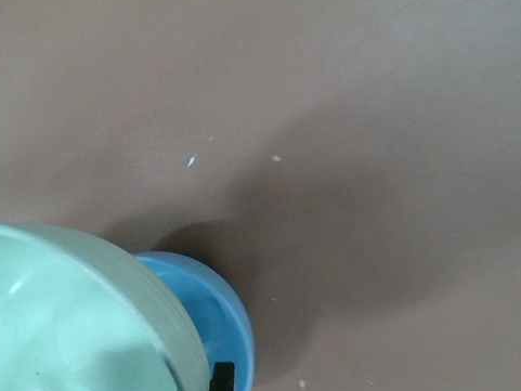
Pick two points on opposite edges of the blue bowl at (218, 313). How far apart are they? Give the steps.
True span ≈ 9.4 cm
Edge pixels: (171, 252), (254, 378)
Apparent span = √((254 - 171)² + (378 - 252)²) = 151 px
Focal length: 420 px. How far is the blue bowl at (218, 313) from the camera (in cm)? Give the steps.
Distance = focal length · true span / apparent span = 420 · 9.4 / 151 = 26.1 cm
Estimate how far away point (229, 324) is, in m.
0.25
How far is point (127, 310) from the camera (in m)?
0.18
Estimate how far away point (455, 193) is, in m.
0.25
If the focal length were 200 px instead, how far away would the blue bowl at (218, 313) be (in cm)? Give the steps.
Distance = focal length · true span / apparent span = 200 · 9.4 / 151 = 12.5 cm
